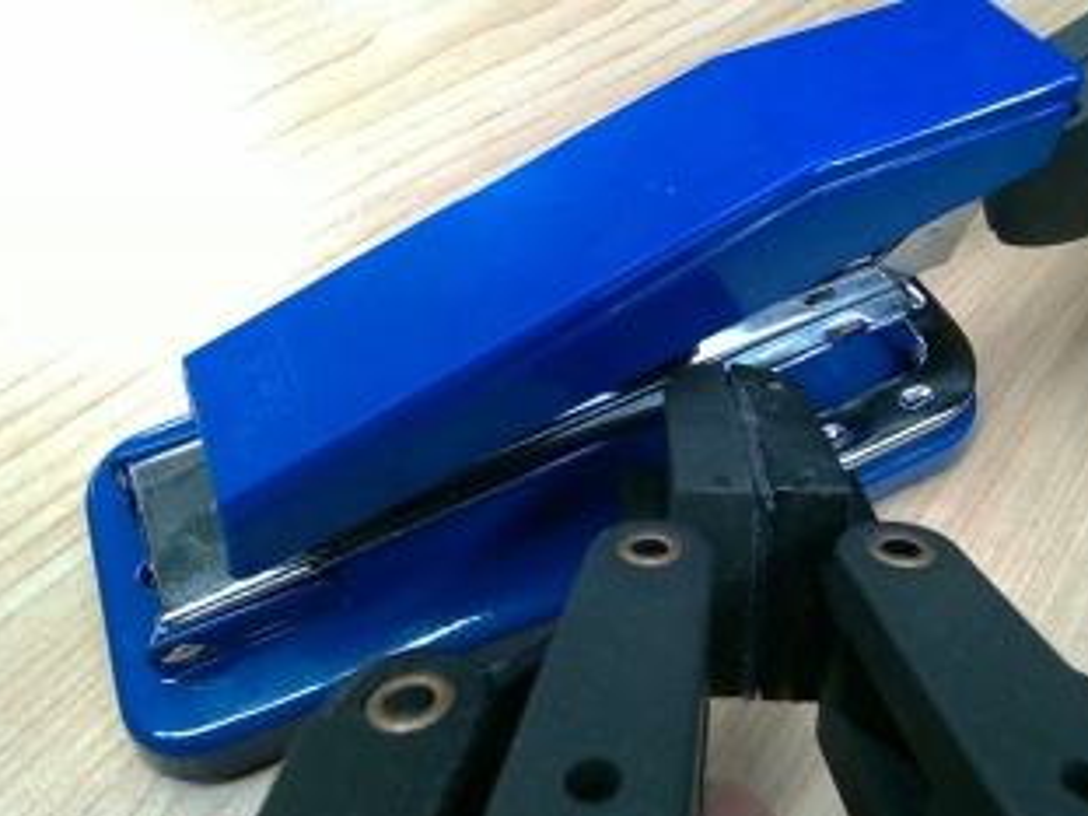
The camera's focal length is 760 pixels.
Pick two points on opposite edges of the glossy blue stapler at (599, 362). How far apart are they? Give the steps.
True span ~ 12.4 cm
Endpoints: (100, 581), (997, 189)
Apparent span = sqrt((997 - 100)**2 + (581 - 189)**2) = 979 px
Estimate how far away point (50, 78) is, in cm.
16.6
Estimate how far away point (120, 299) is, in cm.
13.5
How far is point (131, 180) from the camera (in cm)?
15.1
